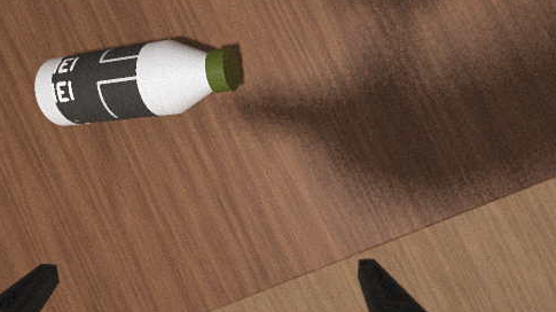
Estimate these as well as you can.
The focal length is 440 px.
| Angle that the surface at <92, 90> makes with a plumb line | 82 deg |
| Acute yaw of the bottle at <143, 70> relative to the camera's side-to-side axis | 6 deg |
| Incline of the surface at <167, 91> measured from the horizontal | 36 deg |
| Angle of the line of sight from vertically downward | 18 deg |
